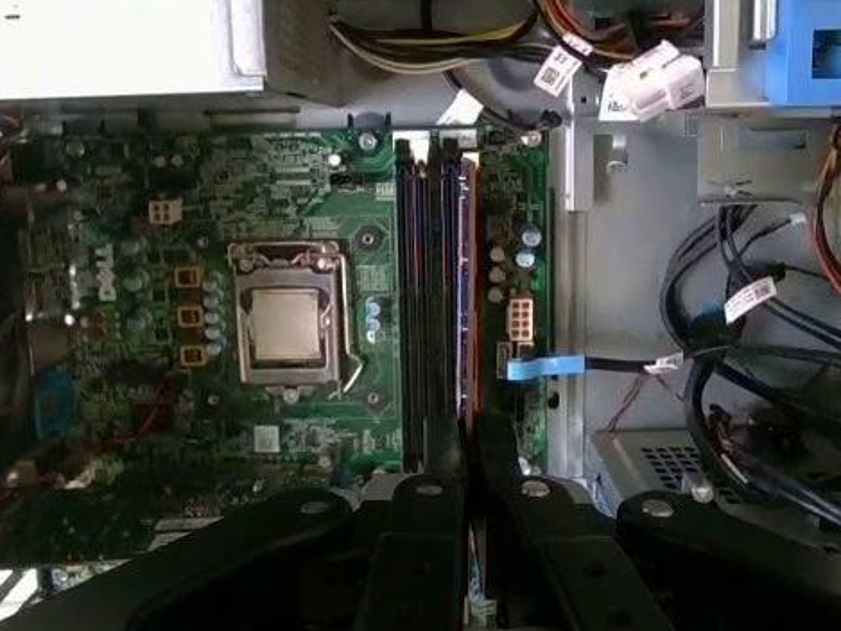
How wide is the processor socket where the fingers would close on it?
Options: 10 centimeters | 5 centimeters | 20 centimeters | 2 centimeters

5 centimeters

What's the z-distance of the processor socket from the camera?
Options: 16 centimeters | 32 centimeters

32 centimeters

